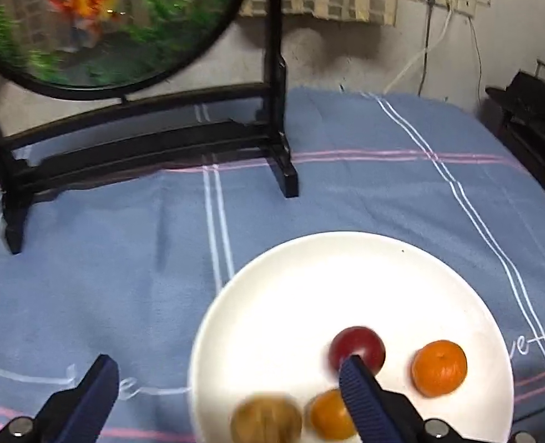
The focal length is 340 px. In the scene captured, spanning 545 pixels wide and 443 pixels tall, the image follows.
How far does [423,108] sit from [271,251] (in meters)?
0.464

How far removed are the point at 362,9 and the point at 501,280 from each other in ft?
2.625

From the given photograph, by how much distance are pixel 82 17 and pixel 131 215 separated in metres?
0.225

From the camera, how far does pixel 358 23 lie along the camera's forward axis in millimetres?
912

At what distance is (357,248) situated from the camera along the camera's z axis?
30.1cm

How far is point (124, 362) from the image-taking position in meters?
0.232

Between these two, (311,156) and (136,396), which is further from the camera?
(311,156)

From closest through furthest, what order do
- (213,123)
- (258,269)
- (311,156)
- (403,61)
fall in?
1. (258,269)
2. (213,123)
3. (311,156)
4. (403,61)

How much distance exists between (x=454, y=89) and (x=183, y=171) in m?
1.151

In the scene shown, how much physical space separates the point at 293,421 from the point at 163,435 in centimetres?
9.4

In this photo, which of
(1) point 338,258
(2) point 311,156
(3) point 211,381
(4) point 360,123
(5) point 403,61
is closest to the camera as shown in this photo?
(3) point 211,381

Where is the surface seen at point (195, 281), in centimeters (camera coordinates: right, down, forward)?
(-6.9, 5.3, 29.5)

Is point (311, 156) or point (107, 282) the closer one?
point (107, 282)

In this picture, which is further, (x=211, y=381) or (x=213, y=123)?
(x=213, y=123)

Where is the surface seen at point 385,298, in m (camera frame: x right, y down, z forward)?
(0.101, 0.065, 0.284)

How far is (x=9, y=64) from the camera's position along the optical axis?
0.249 meters

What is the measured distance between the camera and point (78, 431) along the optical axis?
0.214 feet

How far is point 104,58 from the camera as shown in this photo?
0.963 ft

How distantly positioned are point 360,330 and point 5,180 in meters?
0.409

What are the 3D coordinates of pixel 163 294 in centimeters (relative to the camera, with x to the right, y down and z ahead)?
(-9.4, 6.3, 28.1)

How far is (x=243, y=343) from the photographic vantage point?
24.3 cm

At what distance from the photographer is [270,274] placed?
27.7 cm

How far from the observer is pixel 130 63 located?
308mm
